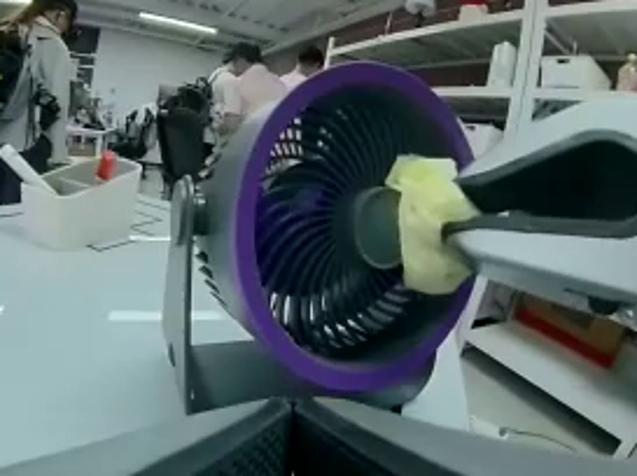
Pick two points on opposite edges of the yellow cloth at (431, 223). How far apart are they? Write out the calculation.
Physical span ≈ 3.5 cm
Endpoints: (400, 229), (474, 216)
Span in the image = √((474 − 400)² + (229 − 216)²) = 75 px
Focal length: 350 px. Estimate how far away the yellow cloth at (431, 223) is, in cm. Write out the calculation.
Distance from the camera = focal length × physical span / span in the image = 350 × 3.5 / 75 = 16.3 cm
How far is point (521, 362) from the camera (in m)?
1.512
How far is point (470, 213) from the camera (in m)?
0.153
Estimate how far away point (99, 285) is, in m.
0.290
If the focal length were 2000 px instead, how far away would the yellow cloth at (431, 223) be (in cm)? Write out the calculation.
Distance from the camera = focal length × physical span / span in the image = 2000 × 3.5 / 75 = 93.3 cm
